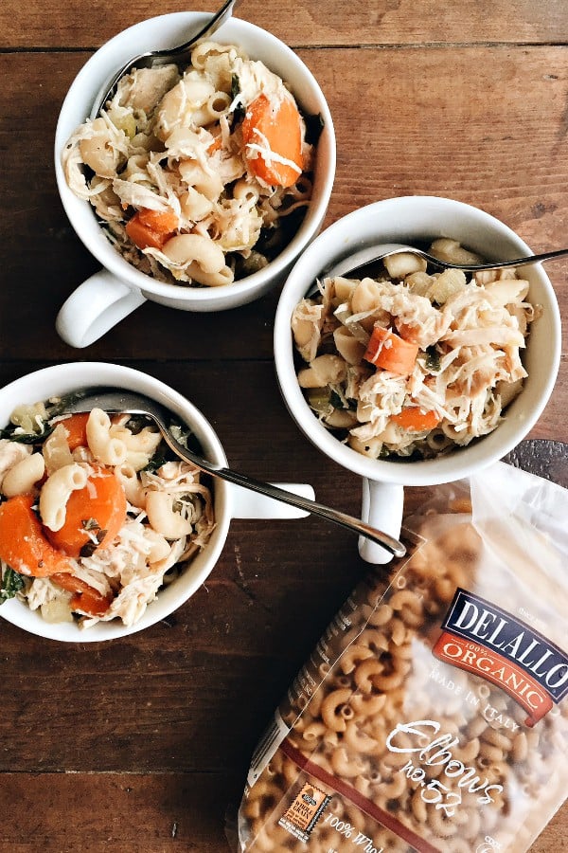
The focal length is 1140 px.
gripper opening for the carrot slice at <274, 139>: 2 cm
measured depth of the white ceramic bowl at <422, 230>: 48 cm
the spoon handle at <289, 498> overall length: 11 cm
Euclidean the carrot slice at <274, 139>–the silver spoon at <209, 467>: 14 cm
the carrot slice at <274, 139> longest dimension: 4 cm
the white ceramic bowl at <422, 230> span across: 12 cm
